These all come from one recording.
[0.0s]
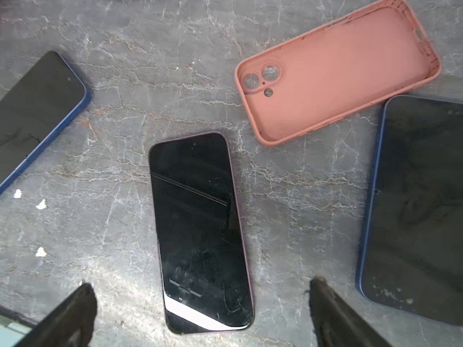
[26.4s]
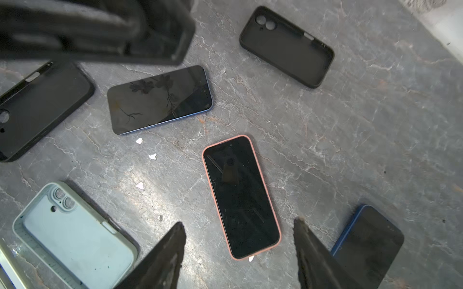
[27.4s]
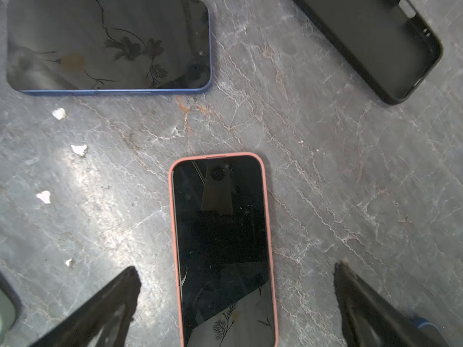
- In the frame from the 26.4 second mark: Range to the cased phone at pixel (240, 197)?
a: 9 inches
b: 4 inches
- a
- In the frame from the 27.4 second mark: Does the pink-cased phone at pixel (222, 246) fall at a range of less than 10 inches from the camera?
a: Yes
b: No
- a
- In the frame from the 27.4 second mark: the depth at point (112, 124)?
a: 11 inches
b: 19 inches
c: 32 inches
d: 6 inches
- d
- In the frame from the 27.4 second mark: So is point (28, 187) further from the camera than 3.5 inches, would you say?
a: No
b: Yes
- b
